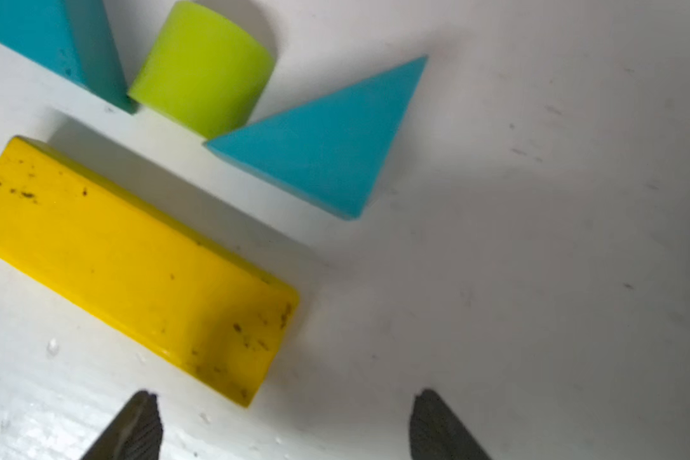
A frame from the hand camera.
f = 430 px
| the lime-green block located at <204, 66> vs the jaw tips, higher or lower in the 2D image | Higher. |
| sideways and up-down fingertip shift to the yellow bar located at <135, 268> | Left 41 mm; up 15 mm. |
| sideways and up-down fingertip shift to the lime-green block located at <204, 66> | Left 23 mm; up 60 mm. |
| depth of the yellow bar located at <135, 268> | 114 mm. |
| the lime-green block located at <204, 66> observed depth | 116 mm. |
